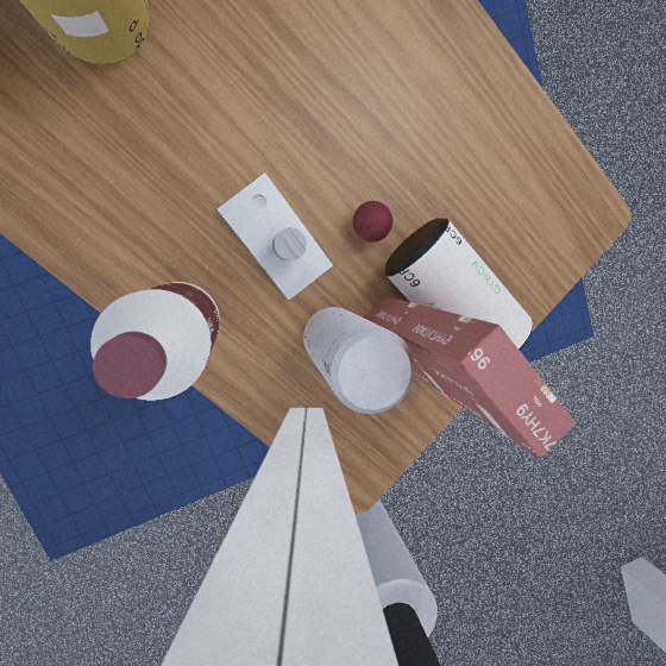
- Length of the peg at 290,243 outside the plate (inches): 1.3 in
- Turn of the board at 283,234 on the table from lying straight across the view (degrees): 53°
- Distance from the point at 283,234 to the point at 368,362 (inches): 5.0 in
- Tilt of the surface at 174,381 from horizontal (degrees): 60°
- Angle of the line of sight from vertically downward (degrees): 15°
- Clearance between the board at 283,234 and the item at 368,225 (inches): 1.2 in
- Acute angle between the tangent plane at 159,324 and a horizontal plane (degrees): 60°
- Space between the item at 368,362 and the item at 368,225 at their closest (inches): 2.4 in
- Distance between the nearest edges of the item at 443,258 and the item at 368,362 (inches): 1.6 in
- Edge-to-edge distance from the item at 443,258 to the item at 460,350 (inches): 0.3 in
